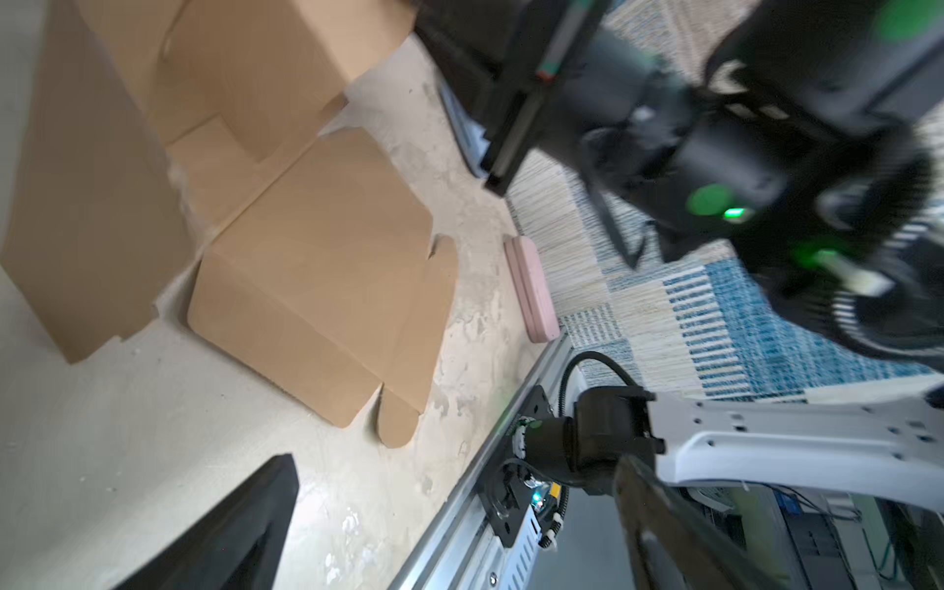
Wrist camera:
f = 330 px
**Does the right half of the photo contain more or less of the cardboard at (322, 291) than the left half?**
less

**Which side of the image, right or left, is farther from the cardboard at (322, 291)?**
right

